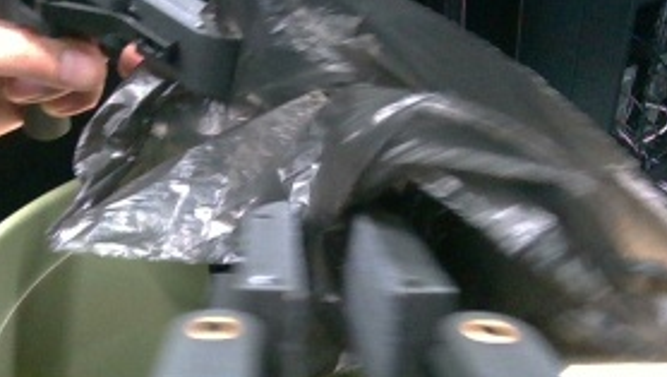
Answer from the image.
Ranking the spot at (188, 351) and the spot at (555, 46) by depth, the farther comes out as the spot at (555, 46).
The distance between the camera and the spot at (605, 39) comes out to 1.48 m.
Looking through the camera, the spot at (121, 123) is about 0.19 m away.
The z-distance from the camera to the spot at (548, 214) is 0.09 m.
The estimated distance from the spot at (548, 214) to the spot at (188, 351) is 0.06 m.
